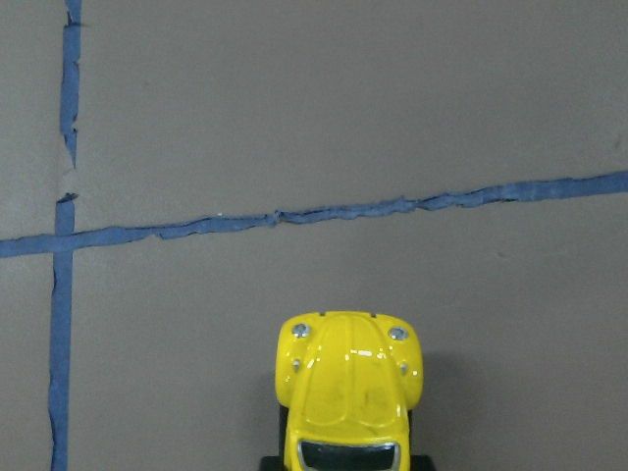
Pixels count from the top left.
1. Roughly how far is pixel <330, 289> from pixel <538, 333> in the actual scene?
Pixel <330, 289> and pixel <538, 333> are 9.0 cm apart.
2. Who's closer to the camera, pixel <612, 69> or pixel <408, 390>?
In the depth comparison of pixel <612, 69> and pixel <408, 390>, the closer one is pixel <408, 390>.
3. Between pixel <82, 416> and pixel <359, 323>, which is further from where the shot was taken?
Looking at pixel <359, 323> and pixel <82, 416>, the one further back is pixel <82, 416>.
